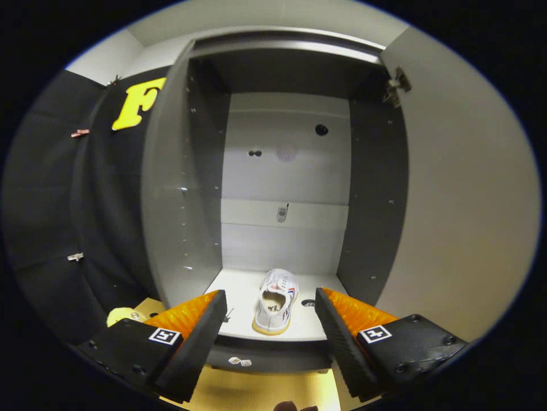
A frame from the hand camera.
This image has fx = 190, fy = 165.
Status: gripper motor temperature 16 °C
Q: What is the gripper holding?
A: The gripper isn't holding anything; its fingers are open.
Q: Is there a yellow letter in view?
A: Yes, a yellow letter F is on the dark fabric at the left.
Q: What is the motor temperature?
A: 16 °C
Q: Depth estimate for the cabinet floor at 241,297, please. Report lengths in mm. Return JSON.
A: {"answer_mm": 357}
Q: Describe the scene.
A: A gripper with orange fingers faces an open, tall cabinet with dark side walls and a pale back. A mostly white shoe sits on the bottom of the cabinet. Black fabric hangs to the left, and a pale door stands open on the right.
